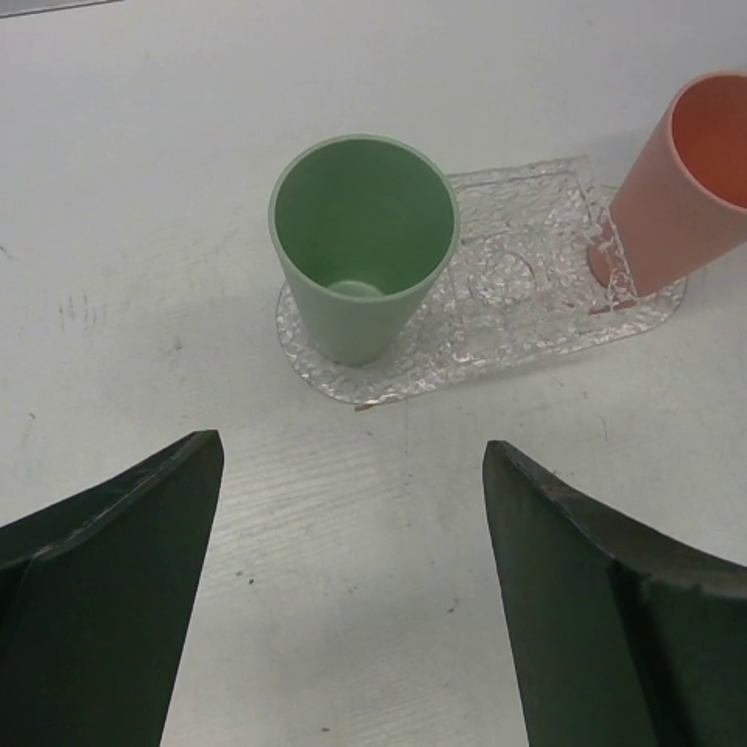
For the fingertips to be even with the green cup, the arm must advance 20.5 cm.
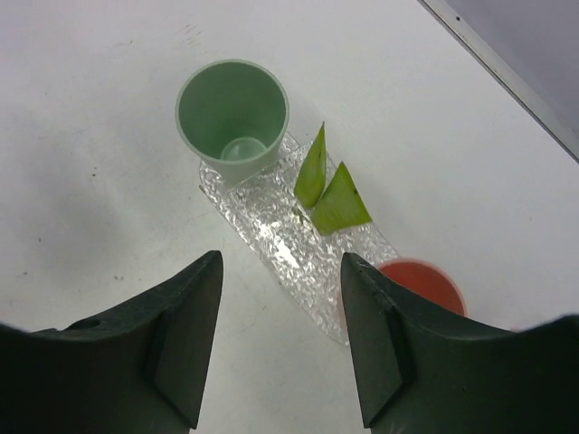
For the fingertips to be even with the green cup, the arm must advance 21.8 cm.
